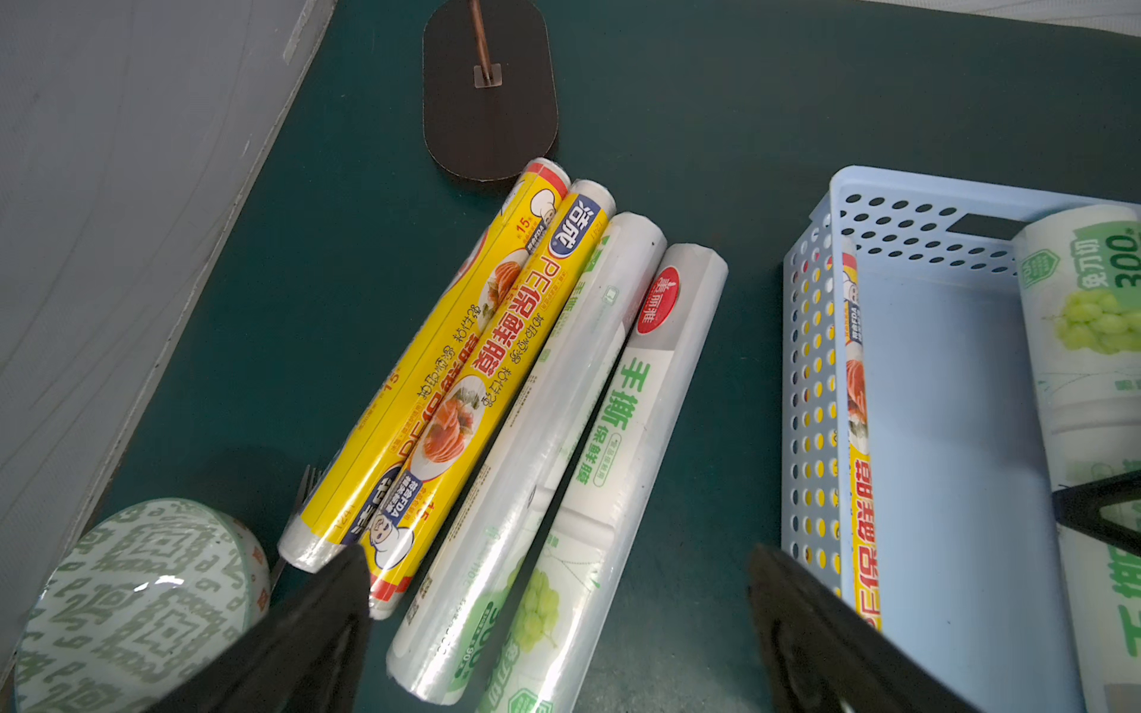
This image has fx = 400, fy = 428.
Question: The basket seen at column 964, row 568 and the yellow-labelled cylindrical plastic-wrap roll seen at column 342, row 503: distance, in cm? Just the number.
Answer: 39.3

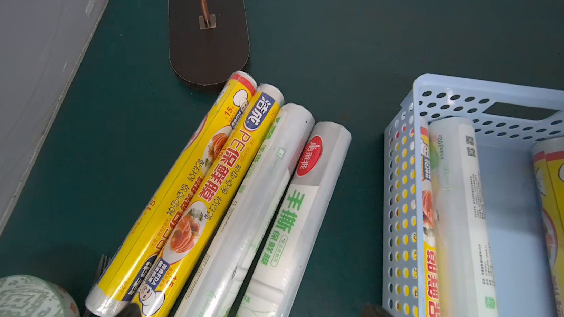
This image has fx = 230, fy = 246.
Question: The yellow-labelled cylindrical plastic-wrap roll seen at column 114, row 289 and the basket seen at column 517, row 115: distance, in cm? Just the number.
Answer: 47.2

